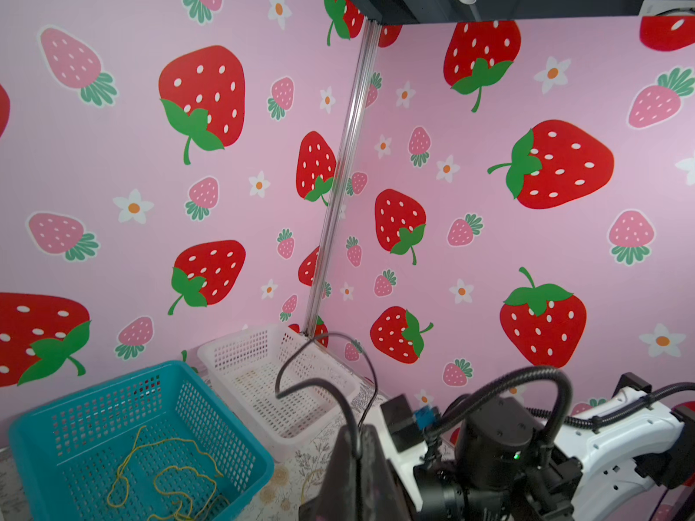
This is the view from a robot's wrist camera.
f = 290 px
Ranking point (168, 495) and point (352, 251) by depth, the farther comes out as point (352, 251).
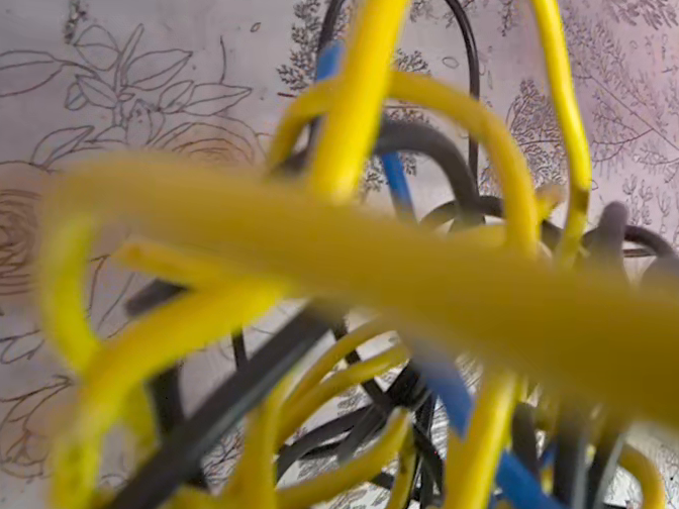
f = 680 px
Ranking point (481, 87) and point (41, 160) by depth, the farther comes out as point (481, 87).
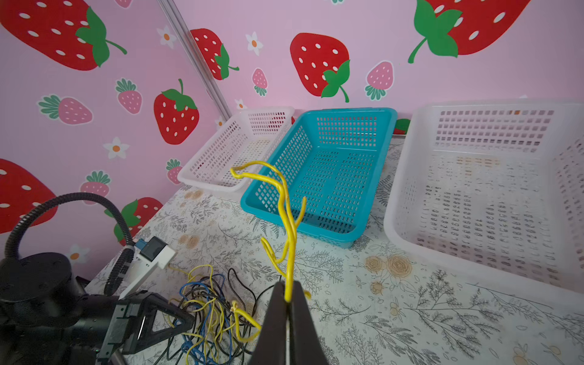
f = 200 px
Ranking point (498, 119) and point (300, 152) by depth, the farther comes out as point (300, 152).
